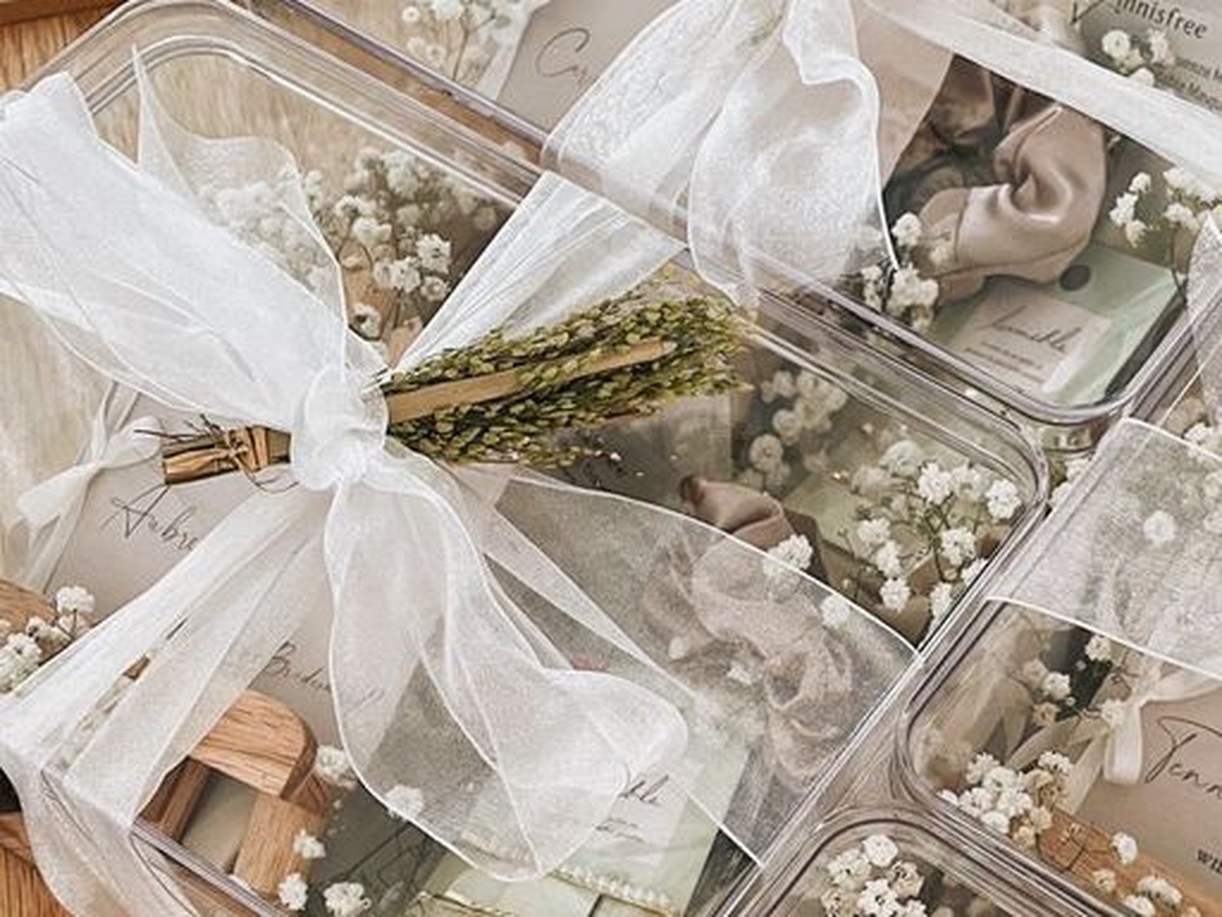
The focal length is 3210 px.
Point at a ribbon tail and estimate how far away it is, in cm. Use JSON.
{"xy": [473, 686], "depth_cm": 88.1}
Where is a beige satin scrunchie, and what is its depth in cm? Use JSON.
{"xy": [1020, 187], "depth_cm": 98.8}
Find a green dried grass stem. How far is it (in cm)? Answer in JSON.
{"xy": [571, 376], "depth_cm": 89.8}
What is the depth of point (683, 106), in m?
0.990
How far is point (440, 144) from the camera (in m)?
0.996
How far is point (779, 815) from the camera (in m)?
0.883
